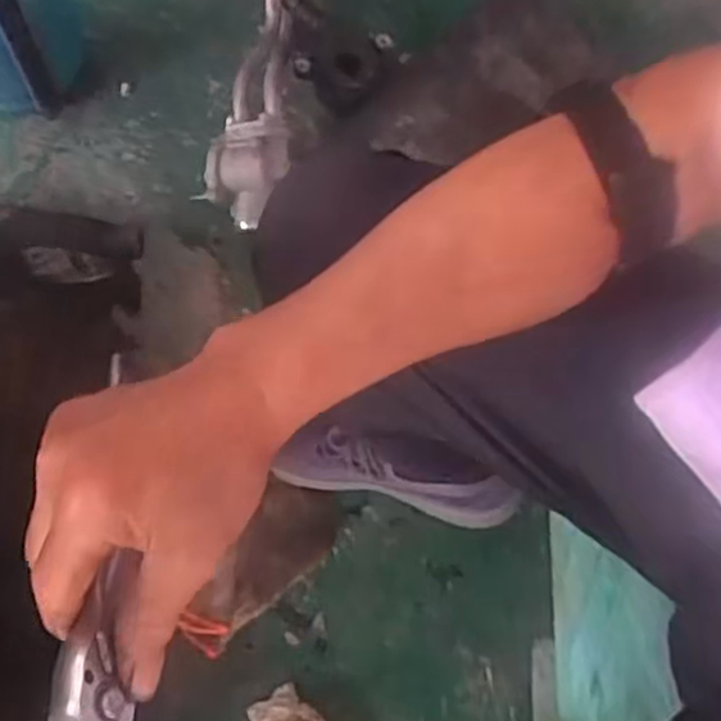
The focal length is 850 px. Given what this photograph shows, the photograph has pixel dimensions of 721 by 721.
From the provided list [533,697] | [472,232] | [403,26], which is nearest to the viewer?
[472,232]

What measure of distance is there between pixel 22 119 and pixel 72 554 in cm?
68.1

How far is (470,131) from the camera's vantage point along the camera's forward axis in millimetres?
926

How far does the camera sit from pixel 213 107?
35.49 inches

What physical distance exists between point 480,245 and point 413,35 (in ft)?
2.113

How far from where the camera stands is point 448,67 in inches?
34.42

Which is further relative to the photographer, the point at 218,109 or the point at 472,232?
the point at 218,109

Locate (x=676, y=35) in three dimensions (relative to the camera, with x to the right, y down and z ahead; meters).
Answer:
(0.358, -0.381, 1.048)

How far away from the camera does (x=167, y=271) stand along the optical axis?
2.814ft

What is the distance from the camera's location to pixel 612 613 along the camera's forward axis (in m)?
0.693

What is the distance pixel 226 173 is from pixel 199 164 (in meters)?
0.073

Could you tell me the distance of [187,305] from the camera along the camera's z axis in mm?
849

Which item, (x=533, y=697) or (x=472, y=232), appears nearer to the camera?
(x=472, y=232)

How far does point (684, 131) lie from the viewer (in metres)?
0.368

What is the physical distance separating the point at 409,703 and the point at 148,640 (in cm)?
52.9

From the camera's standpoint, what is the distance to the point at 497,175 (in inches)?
14.54

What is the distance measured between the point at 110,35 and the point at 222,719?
69.6 cm

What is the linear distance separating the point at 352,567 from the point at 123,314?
1.098 ft

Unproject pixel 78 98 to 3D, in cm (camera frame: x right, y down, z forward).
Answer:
(-30.1, -28.0, 85.7)

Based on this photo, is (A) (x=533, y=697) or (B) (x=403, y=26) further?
(B) (x=403, y=26)

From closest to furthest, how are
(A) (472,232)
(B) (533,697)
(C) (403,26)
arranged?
(A) (472,232)
(B) (533,697)
(C) (403,26)

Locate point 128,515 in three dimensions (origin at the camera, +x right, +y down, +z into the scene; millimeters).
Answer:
(-86, 57, 308)

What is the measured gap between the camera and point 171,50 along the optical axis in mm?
894
